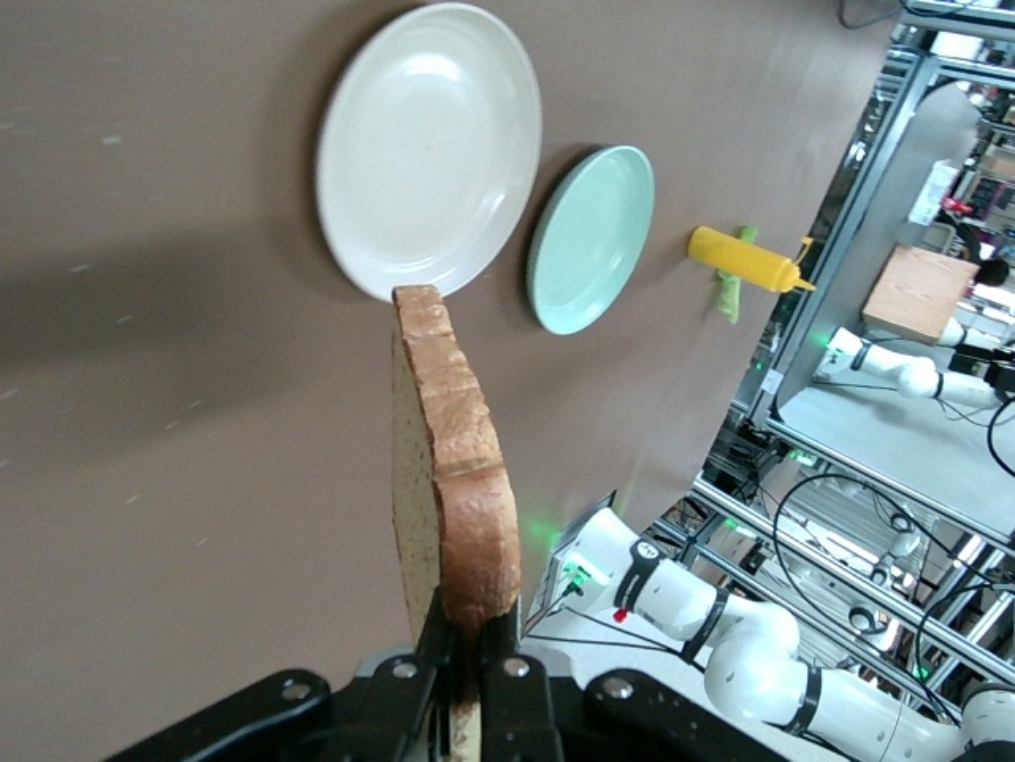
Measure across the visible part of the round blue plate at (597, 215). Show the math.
True span ≈ 19.9 cm
Opposite edges: (549, 329), (630, 146)
Span in pixels = sqrt((630 - 549)^2 + (329 - 146)^2) = 200 px
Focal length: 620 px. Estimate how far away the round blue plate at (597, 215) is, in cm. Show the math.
Depth = focal length * true span / span in pixels = 620 * 19.9 / 200 = 61.7 cm
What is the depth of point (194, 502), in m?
0.425
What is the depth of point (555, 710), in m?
0.110
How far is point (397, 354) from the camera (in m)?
0.191
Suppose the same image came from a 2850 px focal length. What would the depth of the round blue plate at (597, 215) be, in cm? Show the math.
Depth = focal length * true span / span in pixels = 2850 * 19.9 / 200 = 283.6 cm
